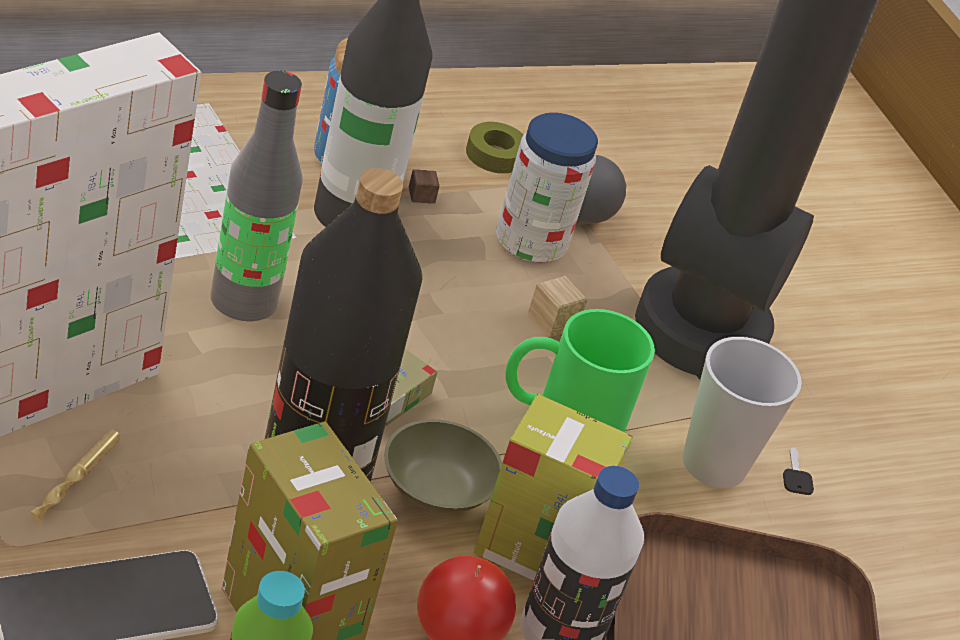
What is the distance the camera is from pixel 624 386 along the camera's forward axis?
151.9cm

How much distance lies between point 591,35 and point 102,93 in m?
0.896

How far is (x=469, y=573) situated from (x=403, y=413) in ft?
0.777

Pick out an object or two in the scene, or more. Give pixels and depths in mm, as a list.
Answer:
- jar (547,187): 1699 mm

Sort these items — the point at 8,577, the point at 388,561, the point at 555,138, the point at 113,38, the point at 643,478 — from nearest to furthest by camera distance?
the point at 8,577 < the point at 388,561 < the point at 643,478 < the point at 555,138 < the point at 113,38

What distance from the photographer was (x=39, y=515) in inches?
55.06

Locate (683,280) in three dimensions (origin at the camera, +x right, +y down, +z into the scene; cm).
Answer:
(18.2, -3.5, 168.2)

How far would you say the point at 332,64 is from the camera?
175.4cm

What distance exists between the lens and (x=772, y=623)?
1484mm

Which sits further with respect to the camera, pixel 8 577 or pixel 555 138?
pixel 555 138

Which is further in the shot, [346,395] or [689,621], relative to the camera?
[689,621]

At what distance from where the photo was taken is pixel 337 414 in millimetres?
1372

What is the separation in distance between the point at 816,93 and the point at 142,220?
1.787 ft

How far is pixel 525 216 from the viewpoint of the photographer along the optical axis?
1.726 metres

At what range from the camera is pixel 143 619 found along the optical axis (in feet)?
4.425

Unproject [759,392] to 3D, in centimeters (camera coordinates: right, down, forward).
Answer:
(23.7, 6.1, 159.1)

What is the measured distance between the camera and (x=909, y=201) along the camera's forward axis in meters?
1.980

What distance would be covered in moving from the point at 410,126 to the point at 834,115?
61.2cm
